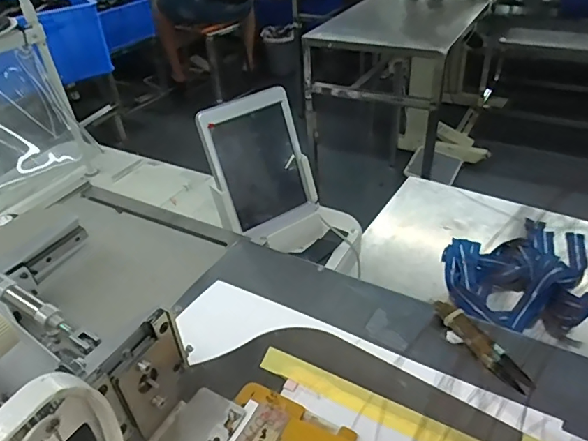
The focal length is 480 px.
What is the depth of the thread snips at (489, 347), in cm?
46.0
